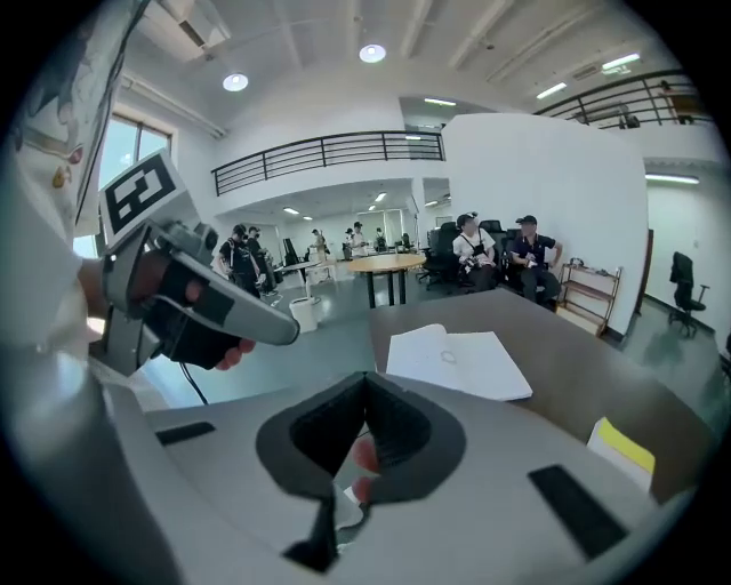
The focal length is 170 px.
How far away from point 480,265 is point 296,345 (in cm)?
242.7

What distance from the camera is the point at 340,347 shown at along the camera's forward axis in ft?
6.09

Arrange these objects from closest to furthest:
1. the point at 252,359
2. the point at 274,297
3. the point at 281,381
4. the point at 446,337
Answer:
the point at 446,337 < the point at 281,381 < the point at 252,359 < the point at 274,297

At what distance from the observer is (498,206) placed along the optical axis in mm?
2393

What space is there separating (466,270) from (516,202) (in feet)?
4.95

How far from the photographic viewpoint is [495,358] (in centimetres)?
39.9

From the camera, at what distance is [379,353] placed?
516 mm

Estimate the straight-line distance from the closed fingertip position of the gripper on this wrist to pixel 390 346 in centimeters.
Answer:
46.2

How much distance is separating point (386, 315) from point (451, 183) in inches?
174.27

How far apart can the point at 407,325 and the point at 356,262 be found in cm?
170.3

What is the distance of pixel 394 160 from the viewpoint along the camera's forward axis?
11.835ft

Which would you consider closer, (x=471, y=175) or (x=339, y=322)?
(x=339, y=322)

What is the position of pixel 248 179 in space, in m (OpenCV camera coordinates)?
(-2.939, -2.743, 3.447)

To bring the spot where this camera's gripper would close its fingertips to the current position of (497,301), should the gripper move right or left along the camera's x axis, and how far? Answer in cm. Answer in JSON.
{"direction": "right", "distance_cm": 64.9}

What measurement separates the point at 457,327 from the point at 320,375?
135.0 cm

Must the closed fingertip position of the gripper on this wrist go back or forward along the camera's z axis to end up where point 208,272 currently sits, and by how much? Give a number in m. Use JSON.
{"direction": "back", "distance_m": 0.019}

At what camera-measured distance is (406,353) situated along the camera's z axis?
472mm

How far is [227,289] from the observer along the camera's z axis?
9.4 centimetres

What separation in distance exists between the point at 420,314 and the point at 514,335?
0.37 meters

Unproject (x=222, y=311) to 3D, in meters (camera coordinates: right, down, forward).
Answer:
(-0.092, 0.015, 0.093)

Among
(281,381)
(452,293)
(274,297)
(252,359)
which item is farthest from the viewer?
(274,297)

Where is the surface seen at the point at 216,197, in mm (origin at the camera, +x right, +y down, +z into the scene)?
(-3923, -2419, 3404)

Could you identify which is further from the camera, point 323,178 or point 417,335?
point 323,178

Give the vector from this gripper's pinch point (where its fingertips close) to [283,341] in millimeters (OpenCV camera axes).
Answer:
(-57, -11, 20)

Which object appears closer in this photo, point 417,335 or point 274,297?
point 417,335

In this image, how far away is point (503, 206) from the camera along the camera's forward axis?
2.29 metres

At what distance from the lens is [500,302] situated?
27.51 inches
